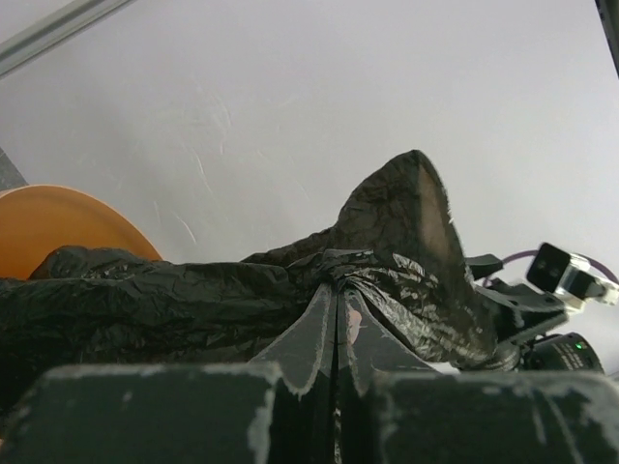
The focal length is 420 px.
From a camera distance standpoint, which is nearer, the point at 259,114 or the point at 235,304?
the point at 235,304

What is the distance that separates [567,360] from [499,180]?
41.5 cm

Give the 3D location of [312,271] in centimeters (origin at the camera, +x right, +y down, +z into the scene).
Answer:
(0.2, 1.5, 15.7)

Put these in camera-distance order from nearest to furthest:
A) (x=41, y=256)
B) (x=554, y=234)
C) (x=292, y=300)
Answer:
(x=292, y=300) < (x=41, y=256) < (x=554, y=234)

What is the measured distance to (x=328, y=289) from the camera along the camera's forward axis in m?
0.13

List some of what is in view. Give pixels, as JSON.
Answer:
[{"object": "bag", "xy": [217, 301]}]

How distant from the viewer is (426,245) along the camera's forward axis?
0.544 ft

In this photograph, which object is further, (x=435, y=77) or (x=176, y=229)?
(x=176, y=229)

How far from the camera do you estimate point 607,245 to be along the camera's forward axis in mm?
720

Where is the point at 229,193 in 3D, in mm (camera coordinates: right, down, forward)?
(-135, -66, 731)

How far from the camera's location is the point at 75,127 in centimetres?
71.1

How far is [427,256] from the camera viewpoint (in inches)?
6.47

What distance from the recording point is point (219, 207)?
738 mm

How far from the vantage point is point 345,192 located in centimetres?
72.1

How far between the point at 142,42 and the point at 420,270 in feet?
2.21

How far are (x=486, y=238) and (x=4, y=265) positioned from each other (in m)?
0.68

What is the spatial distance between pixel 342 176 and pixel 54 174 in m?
0.48

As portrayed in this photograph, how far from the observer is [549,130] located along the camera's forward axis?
673 millimetres
